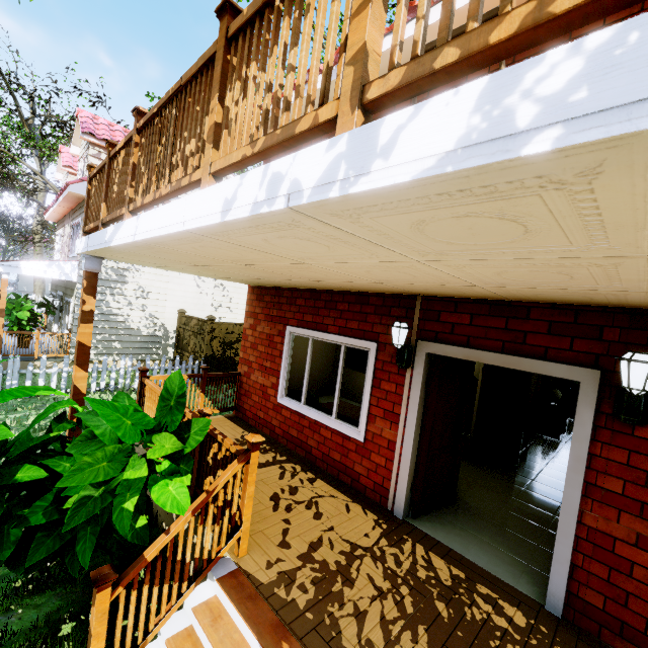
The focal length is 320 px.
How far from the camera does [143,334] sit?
13.0m

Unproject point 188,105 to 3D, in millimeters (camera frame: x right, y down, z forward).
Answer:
(-936, -1511, 2244)

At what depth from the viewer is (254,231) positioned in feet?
5.62

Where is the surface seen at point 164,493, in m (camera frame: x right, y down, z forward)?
(-1.30, 1.38, 2.64)

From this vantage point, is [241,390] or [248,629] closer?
[248,629]

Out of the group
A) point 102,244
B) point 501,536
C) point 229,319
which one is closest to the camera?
point 102,244

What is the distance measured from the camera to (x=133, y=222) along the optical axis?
2676 millimetres

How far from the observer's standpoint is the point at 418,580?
3104 millimetres

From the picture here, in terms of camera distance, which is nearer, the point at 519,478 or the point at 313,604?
the point at 313,604

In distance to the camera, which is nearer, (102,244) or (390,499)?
(102,244)

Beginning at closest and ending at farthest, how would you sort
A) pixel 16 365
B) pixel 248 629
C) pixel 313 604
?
pixel 248 629, pixel 313 604, pixel 16 365

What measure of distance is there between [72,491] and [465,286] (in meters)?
3.62

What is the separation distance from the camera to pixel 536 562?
3.57m

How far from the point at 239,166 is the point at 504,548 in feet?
15.5

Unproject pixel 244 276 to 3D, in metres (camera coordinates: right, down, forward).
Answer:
(-1.19, -0.71, 4.87)

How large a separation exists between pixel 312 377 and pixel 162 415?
589cm

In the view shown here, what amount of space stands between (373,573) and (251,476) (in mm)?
1501

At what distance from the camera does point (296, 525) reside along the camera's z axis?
3656mm

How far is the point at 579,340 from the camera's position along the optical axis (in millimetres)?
2955

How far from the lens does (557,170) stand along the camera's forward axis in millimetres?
718

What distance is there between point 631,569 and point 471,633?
54.9 inches

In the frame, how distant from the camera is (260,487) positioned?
433 cm

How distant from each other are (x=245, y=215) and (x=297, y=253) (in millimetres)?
805
